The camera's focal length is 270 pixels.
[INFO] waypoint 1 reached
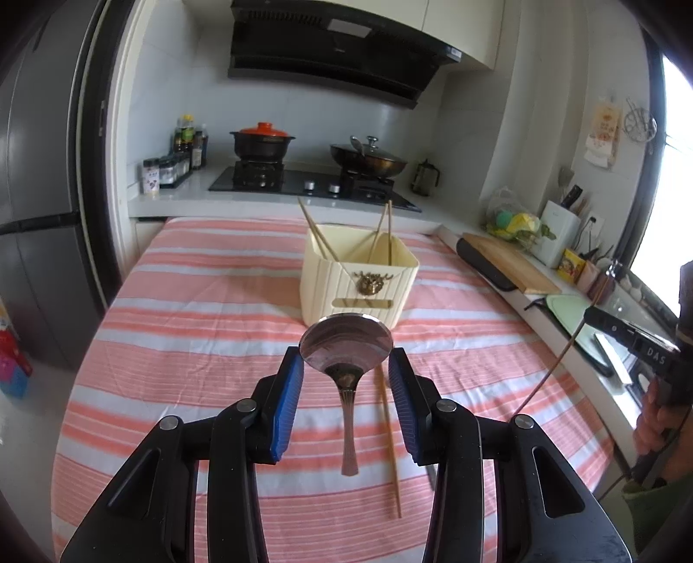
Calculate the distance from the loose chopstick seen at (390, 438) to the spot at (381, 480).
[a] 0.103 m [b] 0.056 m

b

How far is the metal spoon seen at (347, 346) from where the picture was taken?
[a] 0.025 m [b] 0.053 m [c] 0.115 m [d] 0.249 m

c

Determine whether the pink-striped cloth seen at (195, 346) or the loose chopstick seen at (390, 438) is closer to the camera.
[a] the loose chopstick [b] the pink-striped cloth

a

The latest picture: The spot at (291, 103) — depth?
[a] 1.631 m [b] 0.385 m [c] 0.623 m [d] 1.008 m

d

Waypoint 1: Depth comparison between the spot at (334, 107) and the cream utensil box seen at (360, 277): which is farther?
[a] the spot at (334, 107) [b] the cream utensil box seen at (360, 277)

a

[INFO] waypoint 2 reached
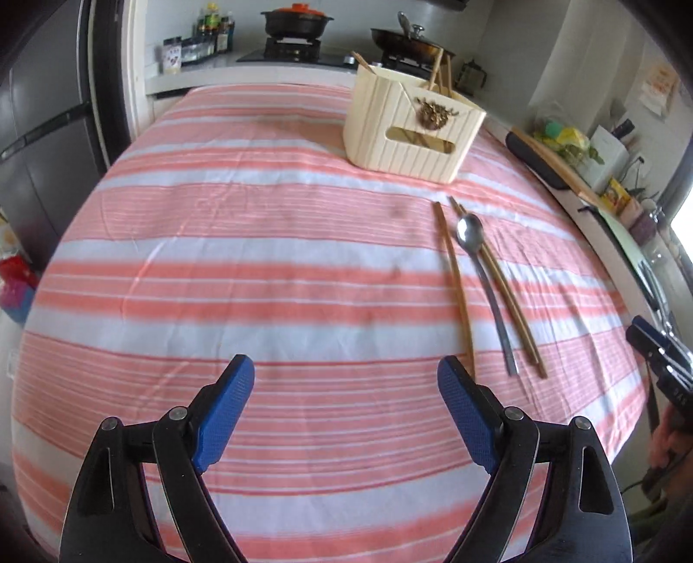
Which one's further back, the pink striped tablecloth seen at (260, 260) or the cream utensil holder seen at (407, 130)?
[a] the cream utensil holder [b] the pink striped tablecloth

a

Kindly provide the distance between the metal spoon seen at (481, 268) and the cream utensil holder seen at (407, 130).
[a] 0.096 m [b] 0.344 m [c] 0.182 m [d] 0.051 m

c

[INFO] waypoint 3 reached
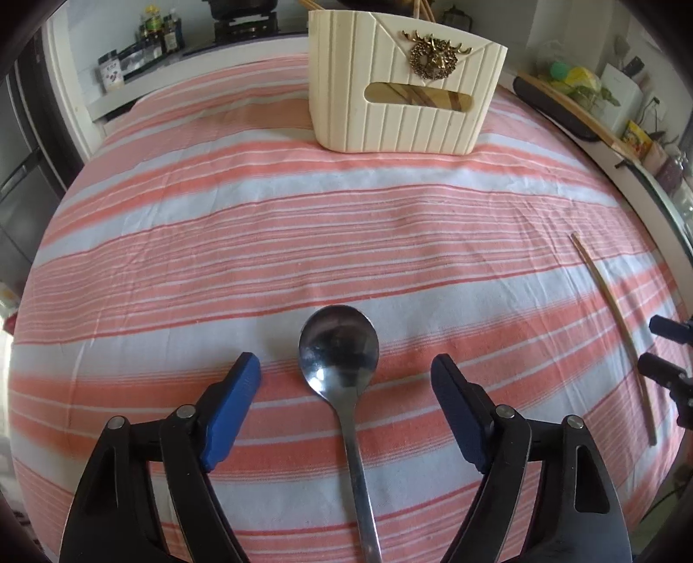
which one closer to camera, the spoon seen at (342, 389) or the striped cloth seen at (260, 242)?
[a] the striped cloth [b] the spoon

b

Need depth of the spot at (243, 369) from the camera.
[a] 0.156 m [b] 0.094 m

b

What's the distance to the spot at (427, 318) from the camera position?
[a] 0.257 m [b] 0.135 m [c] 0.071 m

b

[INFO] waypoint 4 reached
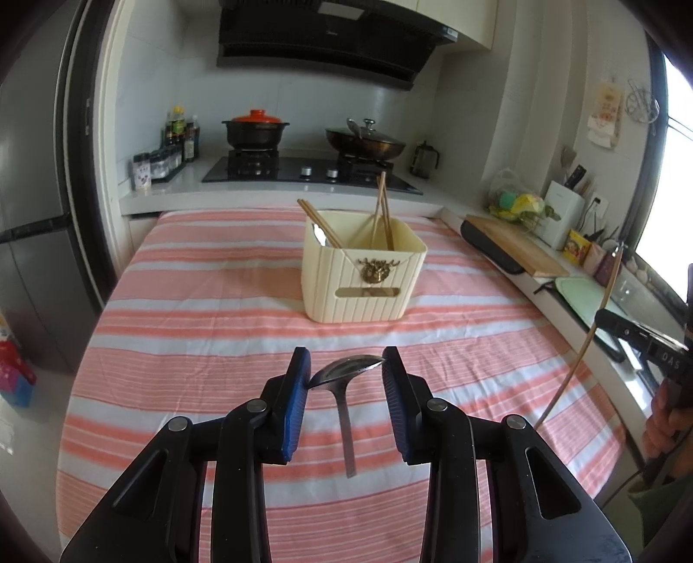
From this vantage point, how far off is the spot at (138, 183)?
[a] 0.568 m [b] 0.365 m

a

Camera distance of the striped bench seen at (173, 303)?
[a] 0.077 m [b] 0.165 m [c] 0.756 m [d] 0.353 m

d

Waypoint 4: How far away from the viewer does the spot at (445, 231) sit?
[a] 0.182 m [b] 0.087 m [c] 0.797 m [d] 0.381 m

c

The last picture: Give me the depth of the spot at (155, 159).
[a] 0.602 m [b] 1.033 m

a

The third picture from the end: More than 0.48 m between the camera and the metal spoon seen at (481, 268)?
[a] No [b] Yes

a

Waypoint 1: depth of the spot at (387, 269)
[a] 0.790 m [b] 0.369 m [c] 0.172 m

b

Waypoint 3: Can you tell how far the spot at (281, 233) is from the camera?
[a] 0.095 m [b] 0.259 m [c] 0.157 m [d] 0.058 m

c

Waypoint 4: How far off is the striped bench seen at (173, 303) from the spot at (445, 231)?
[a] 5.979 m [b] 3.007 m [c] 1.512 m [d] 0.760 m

d

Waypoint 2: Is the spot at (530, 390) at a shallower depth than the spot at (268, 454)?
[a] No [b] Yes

a

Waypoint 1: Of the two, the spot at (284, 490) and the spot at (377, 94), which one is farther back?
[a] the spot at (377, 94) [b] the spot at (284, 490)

a

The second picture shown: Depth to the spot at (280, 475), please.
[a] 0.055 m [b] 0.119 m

b

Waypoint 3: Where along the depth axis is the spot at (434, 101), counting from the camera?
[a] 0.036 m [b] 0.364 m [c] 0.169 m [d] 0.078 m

c

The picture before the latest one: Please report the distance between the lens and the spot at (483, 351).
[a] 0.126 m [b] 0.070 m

a

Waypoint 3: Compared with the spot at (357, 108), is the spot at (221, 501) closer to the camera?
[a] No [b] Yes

b

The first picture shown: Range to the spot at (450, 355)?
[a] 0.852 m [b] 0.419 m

b

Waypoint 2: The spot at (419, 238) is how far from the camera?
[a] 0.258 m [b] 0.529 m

a

